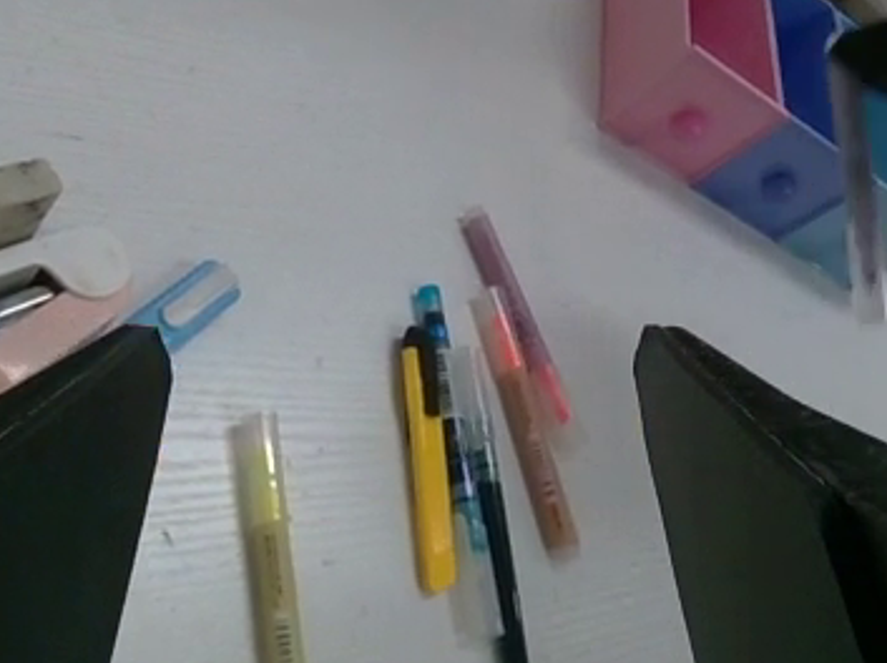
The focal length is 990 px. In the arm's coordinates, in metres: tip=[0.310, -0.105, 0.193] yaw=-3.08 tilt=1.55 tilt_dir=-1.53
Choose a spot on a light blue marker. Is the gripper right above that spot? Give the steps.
Light blue marker: at (184, 307)
Spot straight below the gripper: (47, 635)
Offset right in the picture ≈ 0.018 m
Offset up in the picture ≈ 0.107 m
Picture right, in the arm's axes = (cos(yaw), sin(yaw)) = (cos(-3.08), sin(-3.08)) = (-0.998, -0.062)
Picture up, in the arm's axes = (-sin(yaw), cos(yaw)) = (0.062, -0.998)
Move = offset right × picture right + offset up × picture up = 0.018 × (-0.998, -0.062) + 0.107 × (0.062, -0.998) = (-0.011, -0.108) m
New position = tip + move = (0.310, -0.105) + (-0.011, -0.108) = (0.299, -0.213) m
Length of the move = √((-0.011)² + (-0.108)²) = 0.109 m
Lined up (within 0.02 m)? 0.109 ≥ 0.02, so no
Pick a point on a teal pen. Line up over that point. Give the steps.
Teal pen: at (473, 538)
Spot straight below the gripper: (47, 635)
Offset right in the picture ≈ 0.146 m
Offset up in the picture ≈ 0.056 m
Picture right, in the arm's axes = (cos(yaw), sin(yaw)) = (cos(-3.08), sin(-3.08)) = (-0.998, -0.062)
Picture up, in the arm's axes = (-sin(yaw), cos(yaw)) = (0.062, -0.998)
Move = offset right × picture right + offset up × picture up = 0.146 × (-0.998, -0.062) + 0.056 × (0.062, -0.998) = (-0.142, -0.065) m
New position = tip + move = (0.310, -0.105) + (-0.142, -0.065) = (0.168, -0.170) m
Length of the move = √((-0.142)² + (-0.065)²) = 0.156 m
Lined up already (within 0.02 m)? 0.156 ≥ 0.02, so no
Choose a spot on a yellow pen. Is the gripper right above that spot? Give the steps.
Yellow pen: at (425, 478)
Spot straight below the gripper: (47, 635)
Offset right in the picture ≈ 0.121 m
Offset up in the picture ≈ 0.073 m
Picture right, in the arm's axes = (cos(yaw), sin(yaw)) = (cos(-3.08), sin(-3.08)) = (-0.998, -0.062)
Picture up, in the arm's axes = (-sin(yaw), cos(yaw)) = (0.062, -0.998)
Move = offset right × picture right + offset up × picture up = 0.121 × (-0.998, -0.062) + 0.073 × (0.062, -0.998) = (-0.116, -0.080) m
New position = tip + move = (0.310, -0.105) + (-0.116, -0.080) = (0.194, -0.185) m
Length of the move = √((-0.116)² + (-0.080)²) = 0.141 m
Lined up (within 0.02 m)? 0.141 ≥ 0.02, so no
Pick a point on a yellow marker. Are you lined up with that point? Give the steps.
Yellow marker: at (275, 614)
Spot straight below the gripper: (47, 635)
Offset right in the picture ≈ 0.066 m
Offset up in the picture ≈ 0.015 m
Picture right, in the arm's axes = (cos(yaw), sin(yaw)) = (cos(-3.08), sin(-3.08)) = (-0.998, -0.062)
Picture up, in the arm's axes = (-sin(yaw), cos(yaw)) = (0.062, -0.998)
Move = offset right × picture right + offset up × picture up = 0.066 × (-0.998, -0.062) + 0.015 × (0.062, -0.998) = (-0.065, -0.019) m
New position = tip + move = (0.310, -0.105) + (-0.065, -0.019) = (0.245, -0.124) m
Length of the move = √((-0.065)² + (-0.019)²) = 0.068 m
Lined up (within 0.02 m)? 0.068 ≥ 0.02, so no
